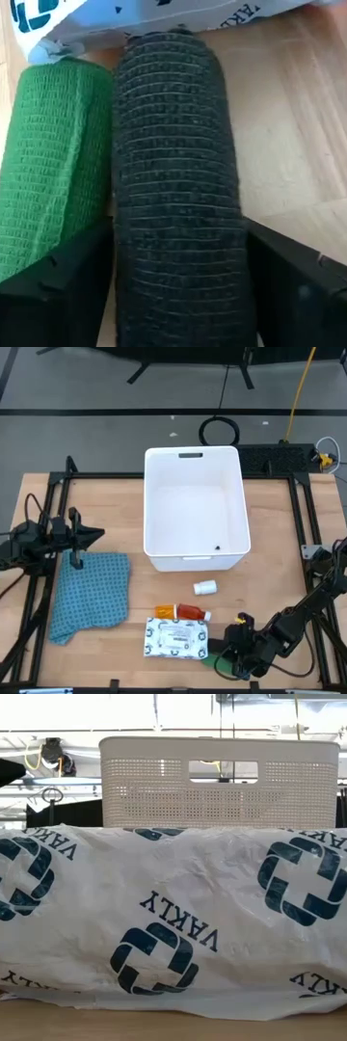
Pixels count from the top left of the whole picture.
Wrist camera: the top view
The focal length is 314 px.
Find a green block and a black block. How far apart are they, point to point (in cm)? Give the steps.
Green block: pixel (48, 164), depth ≈ 9.4 cm
Black block: pixel (173, 252), depth ≈ 8.0 cm
Offset across the image ≈ 4.3 cm
Depth offset = 9.4 - 8.0 = 1.4 cm
Total distance = sqrt(offset across the image^2 + depth offset^2) = sqrt(4.3^2 + 1.4^2) = 4.5 cm
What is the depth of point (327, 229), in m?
0.100
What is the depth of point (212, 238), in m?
0.081
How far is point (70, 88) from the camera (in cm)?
9.8
